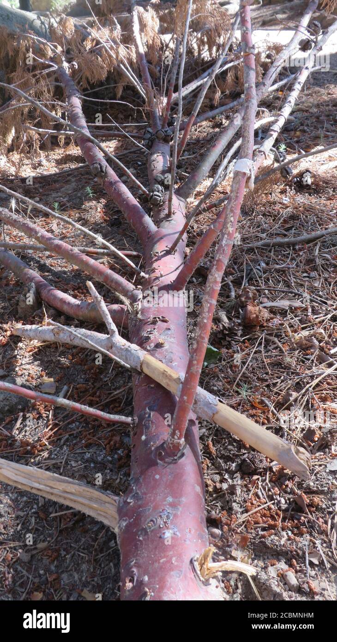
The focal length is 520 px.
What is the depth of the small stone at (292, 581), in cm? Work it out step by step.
Opposite edges: (285, 571), (296, 591)
Actual span ≈ 3.0 cm
Span in pixels = sqrt((296 - 285)^2 + (591 - 571)^2) = 23 px
Depth = focal length * actual span / span in pixels = 520 * 3.0 / 23 = 67.8 cm
